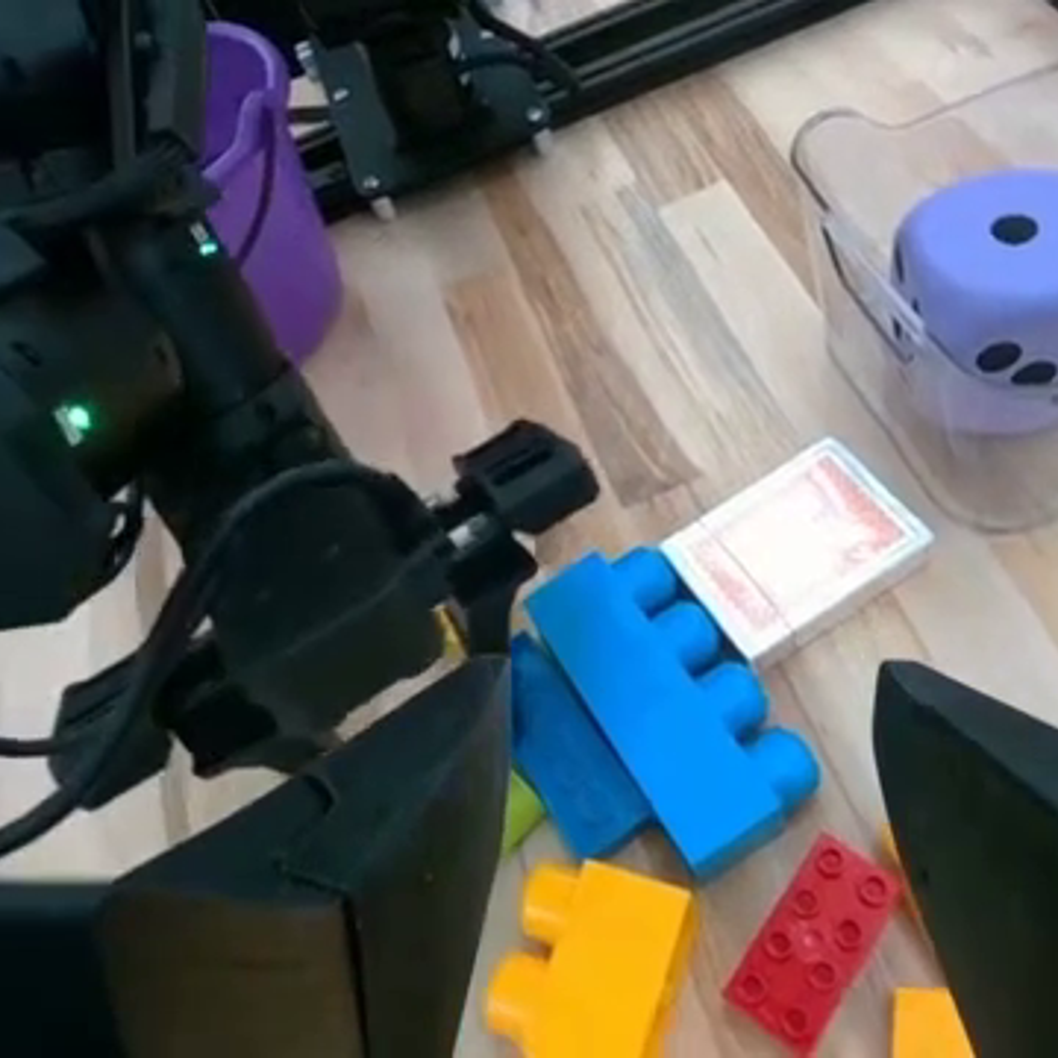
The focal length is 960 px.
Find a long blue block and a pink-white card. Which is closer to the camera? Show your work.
Long blue block: pixel (727, 774), depth ≈ 33.4 cm
Pink-white card: pixel (812, 539), depth ≈ 38.8 cm
Depths: 33.4 < 38.8
Closer to the camera: long blue block
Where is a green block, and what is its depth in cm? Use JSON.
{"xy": [530, 803], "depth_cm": 35.7}
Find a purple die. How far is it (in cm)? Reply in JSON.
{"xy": [1012, 248], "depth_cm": 36.1}
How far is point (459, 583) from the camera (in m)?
0.307
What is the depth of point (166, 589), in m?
0.471
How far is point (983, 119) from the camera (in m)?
0.427
